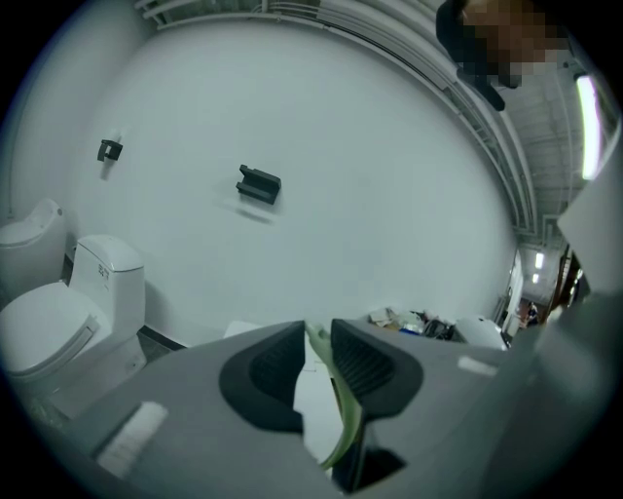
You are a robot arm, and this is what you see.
the spot at pixel (451, 247) camera range - 844 millimetres
depth reading for the spot at pixel (257, 287) - 674 millimetres
the spot at pixel (200, 305) distance to camera - 632 millimetres
which farther the spot at pixel (239, 331) or the spot at pixel (349, 135) - the spot at pixel (349, 135)
the spot at pixel (254, 257) depth value - 653 millimetres
measured depth of the spot at pixel (305, 301) - 726 millimetres
the spot at pixel (239, 331) to the spot at pixel (254, 257) straight line - 327 millimetres
point-to-point distance the spot at pixel (349, 135)–the spot at pixel (257, 287) - 894 millimetres
